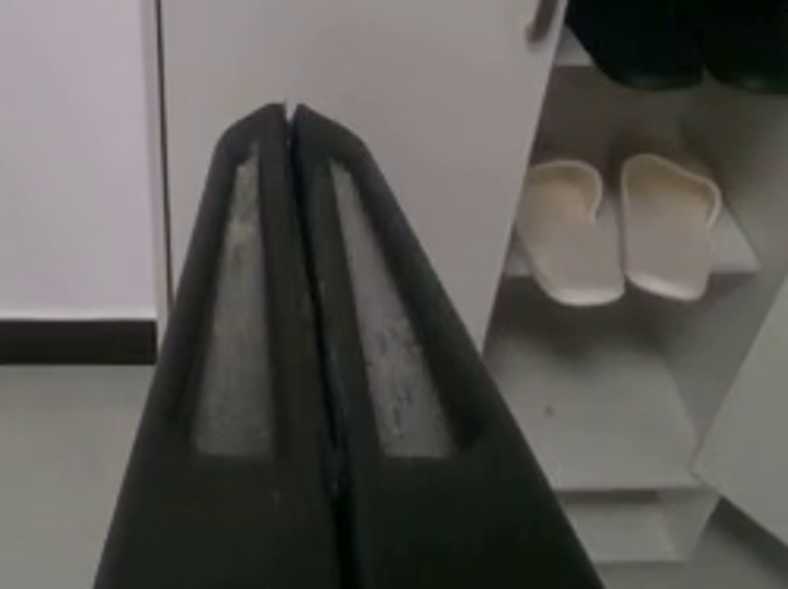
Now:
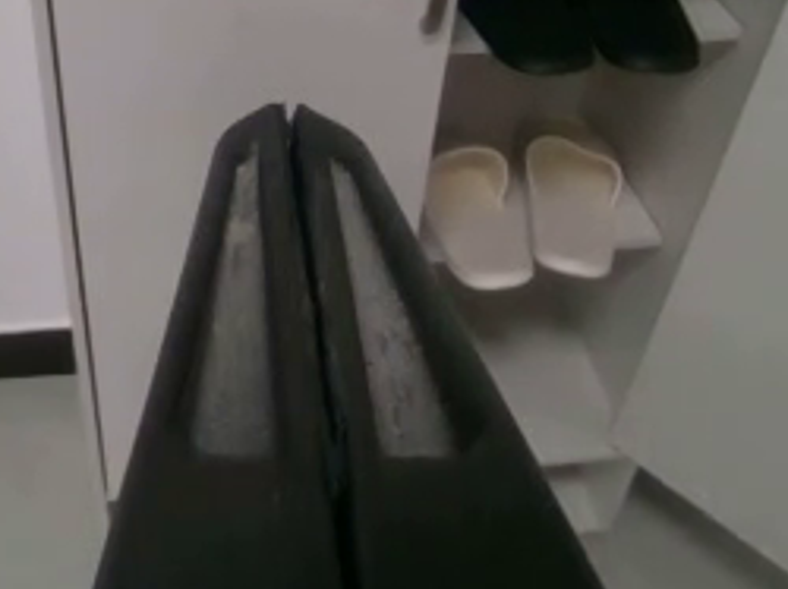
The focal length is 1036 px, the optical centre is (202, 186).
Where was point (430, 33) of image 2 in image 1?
[535, 42]
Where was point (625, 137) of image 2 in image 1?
[726, 158]
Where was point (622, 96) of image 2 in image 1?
[725, 116]
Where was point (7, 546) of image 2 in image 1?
[77, 529]
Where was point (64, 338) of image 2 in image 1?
[149, 329]
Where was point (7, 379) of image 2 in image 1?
[85, 366]
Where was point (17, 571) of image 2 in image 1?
[85, 555]
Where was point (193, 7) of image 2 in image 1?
[299, 6]
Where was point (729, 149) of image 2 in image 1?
out of view
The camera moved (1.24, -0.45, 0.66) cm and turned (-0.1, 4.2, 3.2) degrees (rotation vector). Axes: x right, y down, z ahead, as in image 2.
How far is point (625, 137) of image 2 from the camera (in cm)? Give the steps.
In image 1: (726, 158)
Lens distortion: small
With the camera's turn undone = (726, 158) rotated by (0.1, -4.2, -3.2) degrees = (632, 131)
Parallax in x = 632 - 625 = 7 px, too small to triangulate
Depth by eye ~ 102.3 cm
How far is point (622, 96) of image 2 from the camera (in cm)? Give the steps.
In image 1: (725, 116)
Lens distortion: small
With the camera's turn undone = (725, 116) rotated by (0.1, -4.2, -3.2) degrees = (629, 90)
Parallax in x = 629 - 622 = 7 px, too small to triangulate
Depth by eye ~ 102.5 cm
